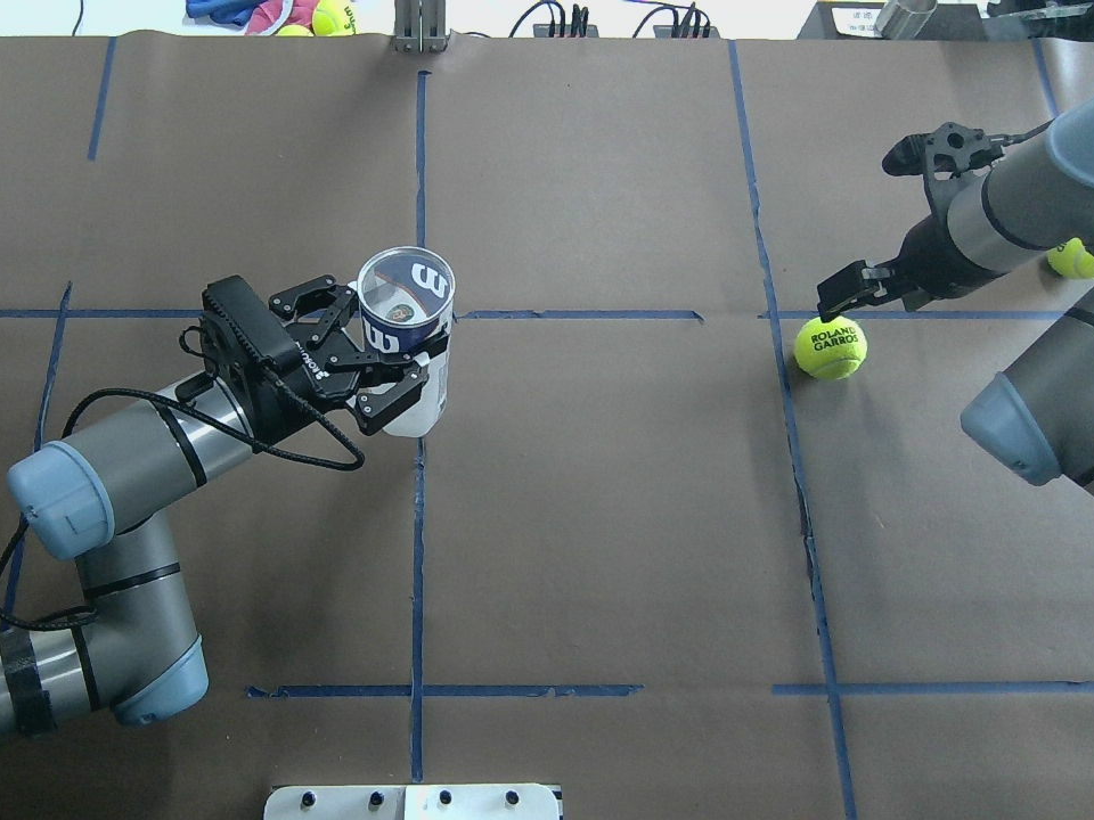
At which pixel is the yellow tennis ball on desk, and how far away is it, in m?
(328, 17), 1.114 m
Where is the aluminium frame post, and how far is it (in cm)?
(421, 25), 99.2 cm
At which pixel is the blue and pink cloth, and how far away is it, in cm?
(259, 15), 117.1 cm
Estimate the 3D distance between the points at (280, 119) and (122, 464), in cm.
60.8
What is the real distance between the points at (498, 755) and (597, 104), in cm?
77.0
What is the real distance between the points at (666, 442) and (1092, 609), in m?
0.441
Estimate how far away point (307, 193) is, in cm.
95.2
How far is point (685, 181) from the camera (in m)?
0.967
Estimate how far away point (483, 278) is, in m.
0.913
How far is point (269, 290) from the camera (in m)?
0.904
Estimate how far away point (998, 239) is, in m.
0.595
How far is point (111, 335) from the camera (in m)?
0.886
